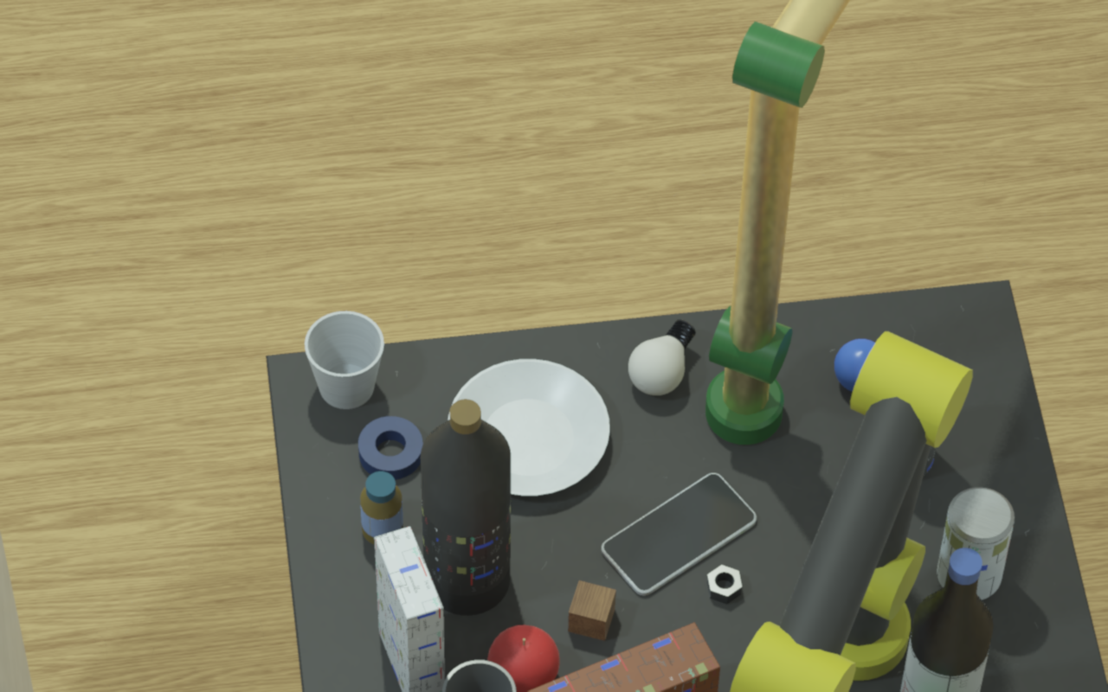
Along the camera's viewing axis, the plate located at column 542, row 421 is 4.0 metres out.
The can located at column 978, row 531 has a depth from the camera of 3.8 metres.
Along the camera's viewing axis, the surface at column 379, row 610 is 3.8 metres out.
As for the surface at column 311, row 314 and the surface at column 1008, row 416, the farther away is the surface at column 311, row 314.
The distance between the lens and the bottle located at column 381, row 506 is 3.8 metres.
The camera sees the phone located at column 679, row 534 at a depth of 3.9 metres.
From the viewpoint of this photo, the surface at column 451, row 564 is 3.8 metres away.
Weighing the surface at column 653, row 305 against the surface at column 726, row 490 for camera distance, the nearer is the surface at column 726, row 490.
